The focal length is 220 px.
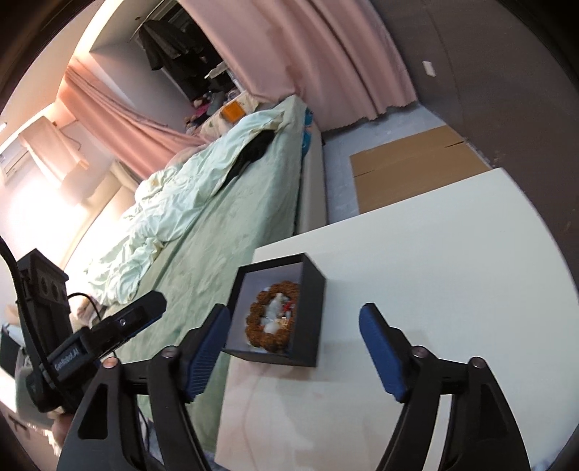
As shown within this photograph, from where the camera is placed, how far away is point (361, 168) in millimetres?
1097

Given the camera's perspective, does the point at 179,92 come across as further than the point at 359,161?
Yes

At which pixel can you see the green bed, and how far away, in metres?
(224, 225), 0.537 metres

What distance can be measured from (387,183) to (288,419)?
992 mm

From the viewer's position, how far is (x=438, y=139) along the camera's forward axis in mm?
896

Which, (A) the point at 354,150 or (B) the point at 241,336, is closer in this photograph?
(B) the point at 241,336

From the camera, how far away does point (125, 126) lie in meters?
1.355

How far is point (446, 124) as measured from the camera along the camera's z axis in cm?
92.2

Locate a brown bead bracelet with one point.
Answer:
(269, 319)

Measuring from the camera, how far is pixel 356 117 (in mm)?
1340

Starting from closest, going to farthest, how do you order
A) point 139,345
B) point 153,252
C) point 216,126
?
point 139,345 < point 153,252 < point 216,126

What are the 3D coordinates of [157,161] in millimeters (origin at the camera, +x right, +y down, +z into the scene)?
(-1269, -833, 1699)

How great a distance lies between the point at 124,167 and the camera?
171.5 centimetres

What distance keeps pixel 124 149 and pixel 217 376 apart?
2279 mm

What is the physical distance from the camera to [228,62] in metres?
0.967

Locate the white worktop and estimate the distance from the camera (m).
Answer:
(434, 275), 0.197 m

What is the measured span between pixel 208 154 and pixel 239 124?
40.4 centimetres

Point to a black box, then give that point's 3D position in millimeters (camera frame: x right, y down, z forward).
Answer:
(312,319), at (20, 72, 224)

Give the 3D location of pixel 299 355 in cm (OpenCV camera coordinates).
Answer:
(0.5, 9.7, 18.8)

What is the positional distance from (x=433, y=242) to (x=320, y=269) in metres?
0.147

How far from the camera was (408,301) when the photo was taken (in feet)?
0.657
